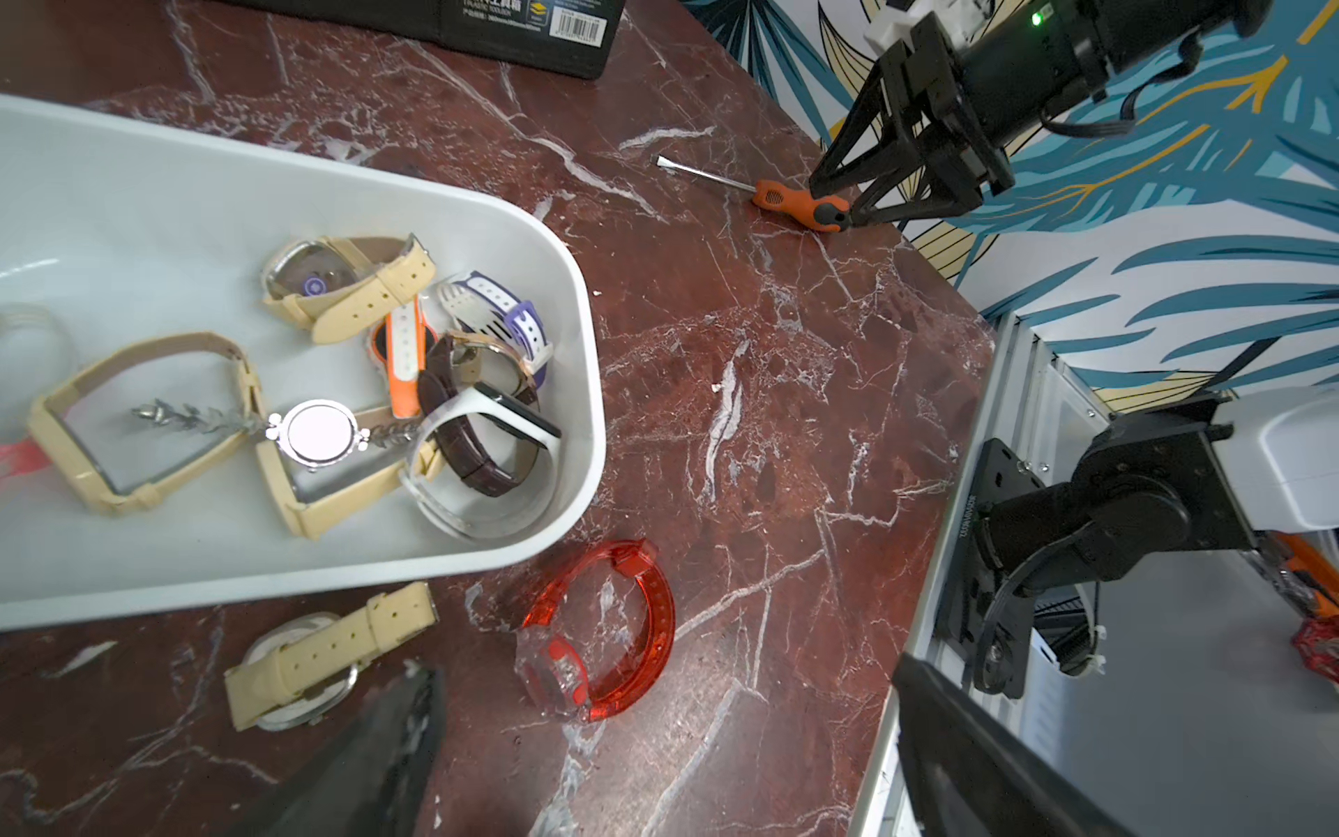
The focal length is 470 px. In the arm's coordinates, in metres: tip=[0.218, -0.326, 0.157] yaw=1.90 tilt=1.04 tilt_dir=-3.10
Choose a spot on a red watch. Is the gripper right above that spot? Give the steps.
Red watch: pixel (551, 669)
Where the gripper would land: (544, 688)
Error right in the image ≈ 0.001 m
Error up in the image ≈ 0.005 m
Image right, in the arm's axes = (cos(yaw), sin(yaw)) = (cos(1.90), sin(1.90)) = (-0.323, 0.946)
Image up, in the arm's axes = (-sin(yaw), cos(yaw)) = (-0.946, -0.323)
Move = error right · image right + error up · image up = 0.001 · (-0.323, 0.946) + 0.005 · (-0.946, -0.323) = (-0.005, -0.001) m
Goal = tip + move = (0.218, -0.326) + (-0.005, -0.001) = (0.213, -0.327) m
Length of the move = √((-0.005)² + (-0.001)²) = 0.005 m
Lined up (within 0.02 m)? 0.005 < 0.02, so yes
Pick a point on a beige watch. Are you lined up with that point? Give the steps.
Beige watch: pixel (383, 280)
Where the gripper would land: (544, 688)
Error right in the image ≈ -0.091 m
Error up in the image ≈ 0.141 m
Image right, in the arm's axes = (cos(yaw), sin(yaw)) = (cos(1.90), sin(1.90)) = (-0.323, 0.946)
Image up, in the arm's axes = (-sin(yaw), cos(yaw)) = (-0.946, -0.323)
Move = error right · image right + error up · image up = -0.091 · (-0.323, 0.946) + 0.141 · (-0.946, -0.323) = (-0.104, -0.132) m
Goal = tip + move = (0.218, -0.326) + (-0.104, -0.132) = (0.114, -0.458) m
Length of the move = √((-0.104)² + (-0.132)²) = 0.168 m
Lined up (within 0.02 m)? 0.168 ≥ 0.02, so no
